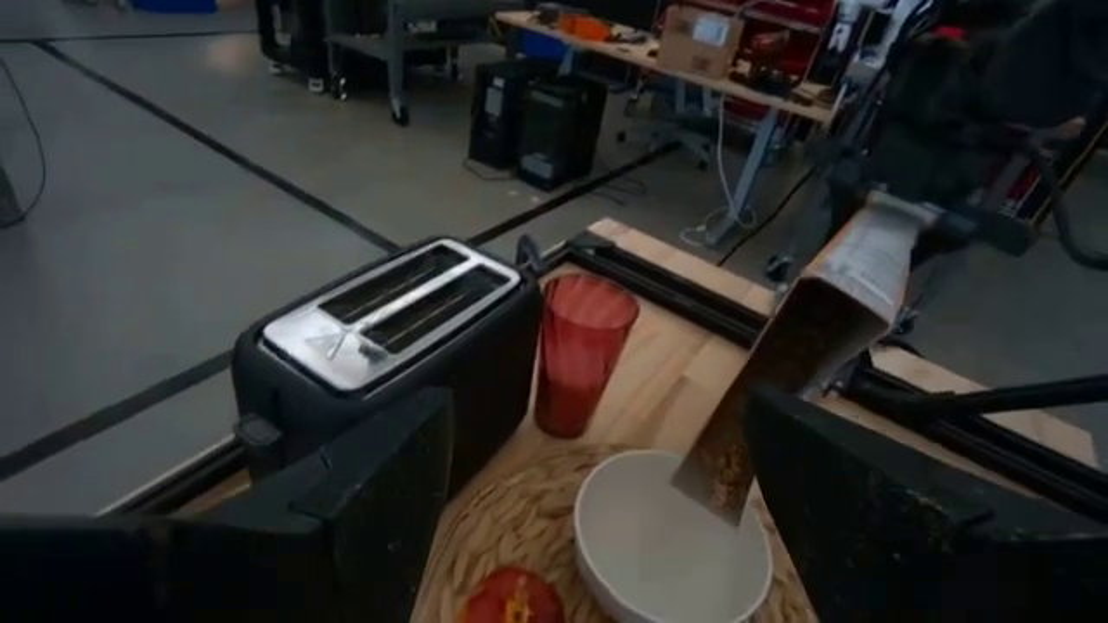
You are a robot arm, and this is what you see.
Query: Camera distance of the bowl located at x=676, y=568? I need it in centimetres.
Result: 45.6 cm
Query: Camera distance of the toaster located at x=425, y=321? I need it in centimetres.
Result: 42.0 cm
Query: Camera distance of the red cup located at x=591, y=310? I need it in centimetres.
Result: 56.1 cm
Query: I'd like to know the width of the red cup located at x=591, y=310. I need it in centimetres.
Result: 7.4 cm
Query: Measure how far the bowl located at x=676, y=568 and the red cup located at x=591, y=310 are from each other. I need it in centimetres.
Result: 24.5 cm
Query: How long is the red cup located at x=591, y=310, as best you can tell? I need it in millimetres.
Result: 167 mm
